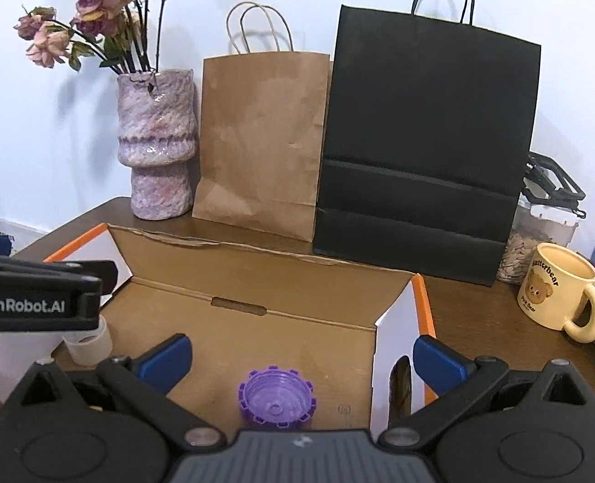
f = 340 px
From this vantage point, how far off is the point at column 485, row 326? 0.331 m.
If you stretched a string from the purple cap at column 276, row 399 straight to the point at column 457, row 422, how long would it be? 0.179 m.
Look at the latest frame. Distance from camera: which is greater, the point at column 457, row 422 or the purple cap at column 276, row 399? The purple cap at column 276, row 399.
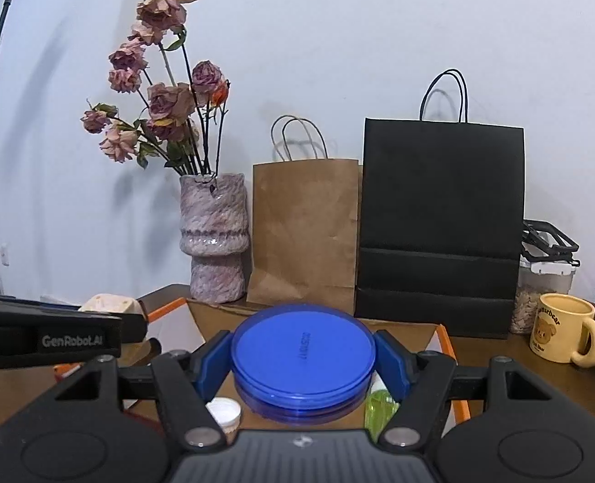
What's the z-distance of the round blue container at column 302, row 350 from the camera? 0.125 m.
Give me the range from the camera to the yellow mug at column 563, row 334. 0.349 m.
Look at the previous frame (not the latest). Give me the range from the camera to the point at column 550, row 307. 0.318 m.
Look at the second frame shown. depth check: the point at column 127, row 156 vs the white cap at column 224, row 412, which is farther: The point at column 127, row 156.
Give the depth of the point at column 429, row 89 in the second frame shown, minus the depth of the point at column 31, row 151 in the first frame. -0.170 m.
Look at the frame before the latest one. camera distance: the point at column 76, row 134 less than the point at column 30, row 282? No.
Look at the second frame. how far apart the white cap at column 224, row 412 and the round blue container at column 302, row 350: 0.208 m.
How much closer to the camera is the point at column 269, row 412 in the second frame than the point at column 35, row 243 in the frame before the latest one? 0.327 m.
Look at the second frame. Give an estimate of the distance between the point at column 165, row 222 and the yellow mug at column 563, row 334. 0.832 m.
